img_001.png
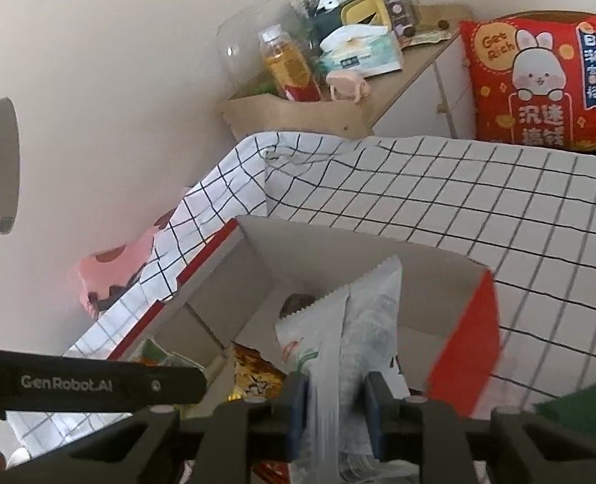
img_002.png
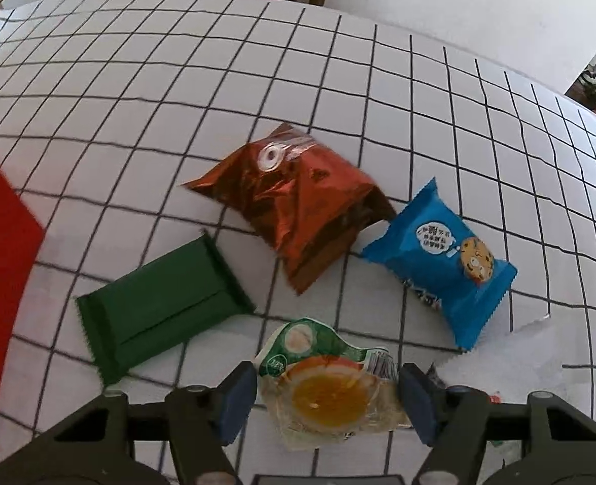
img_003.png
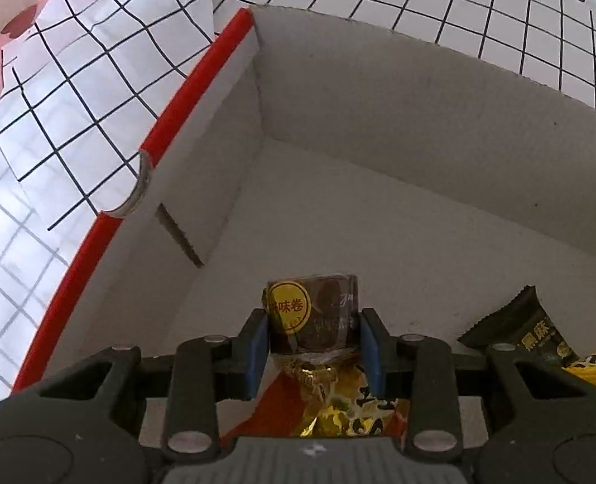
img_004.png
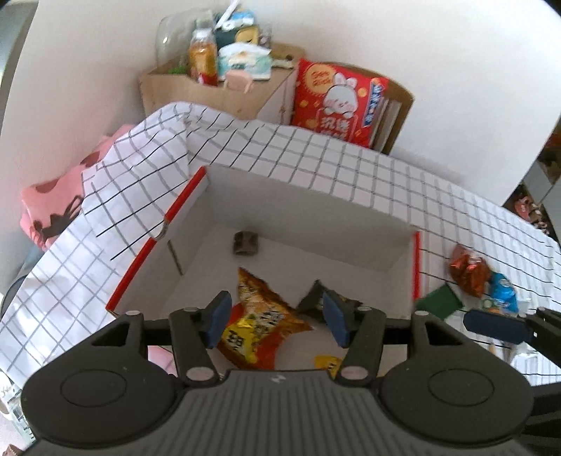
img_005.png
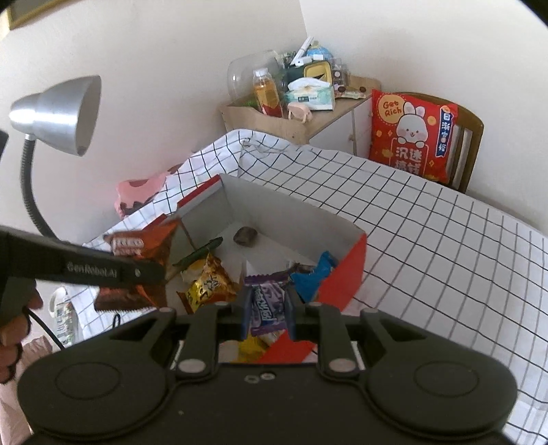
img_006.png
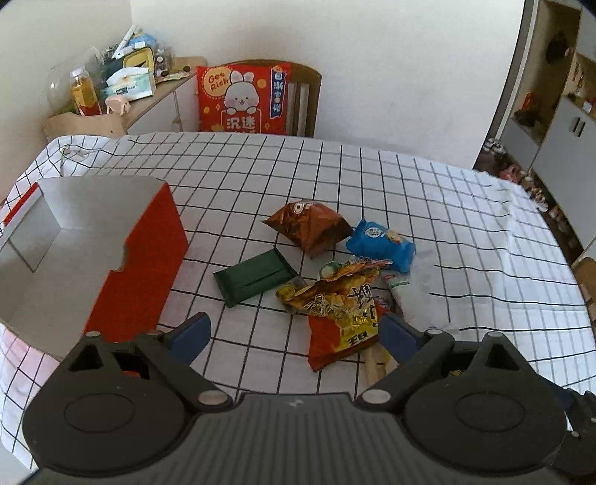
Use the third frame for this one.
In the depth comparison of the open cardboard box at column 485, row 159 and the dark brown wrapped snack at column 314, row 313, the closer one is the dark brown wrapped snack.
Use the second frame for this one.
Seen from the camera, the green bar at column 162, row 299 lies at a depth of 187 mm.
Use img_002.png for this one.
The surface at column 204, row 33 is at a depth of 310 mm.
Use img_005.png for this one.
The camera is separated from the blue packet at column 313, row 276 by 311 mm.
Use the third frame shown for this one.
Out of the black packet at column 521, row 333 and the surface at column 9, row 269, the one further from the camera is the surface at column 9, row 269.
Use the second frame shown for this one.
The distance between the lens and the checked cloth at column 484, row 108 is 312 mm.
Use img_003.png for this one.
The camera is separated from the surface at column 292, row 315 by 133 mm.
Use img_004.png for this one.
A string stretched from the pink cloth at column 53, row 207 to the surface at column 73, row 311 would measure 233 mm.
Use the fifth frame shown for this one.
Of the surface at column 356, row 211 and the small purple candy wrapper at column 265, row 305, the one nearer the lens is the small purple candy wrapper at column 265, row 305.
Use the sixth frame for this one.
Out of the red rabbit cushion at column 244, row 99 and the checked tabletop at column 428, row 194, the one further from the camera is the red rabbit cushion.
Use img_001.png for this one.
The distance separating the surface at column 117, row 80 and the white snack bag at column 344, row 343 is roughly 740 mm.
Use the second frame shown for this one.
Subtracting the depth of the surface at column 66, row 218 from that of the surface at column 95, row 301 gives -28 mm.
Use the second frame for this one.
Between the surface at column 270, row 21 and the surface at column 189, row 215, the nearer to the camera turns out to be the surface at column 189, row 215.
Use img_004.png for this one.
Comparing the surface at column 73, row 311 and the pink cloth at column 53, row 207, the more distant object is the pink cloth at column 53, row 207.
